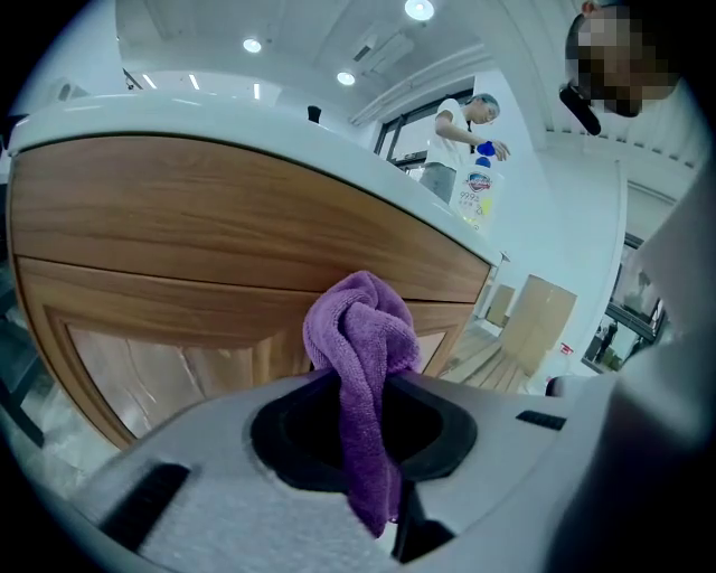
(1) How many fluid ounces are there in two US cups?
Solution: 16 fluid ounces
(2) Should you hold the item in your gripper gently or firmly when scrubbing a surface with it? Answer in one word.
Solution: Firmly
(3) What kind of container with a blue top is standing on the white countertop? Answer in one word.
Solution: Bottle
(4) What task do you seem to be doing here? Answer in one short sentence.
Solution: I seem to be wiping down the cabinet with a cloth.
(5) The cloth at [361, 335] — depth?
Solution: 0.089 m
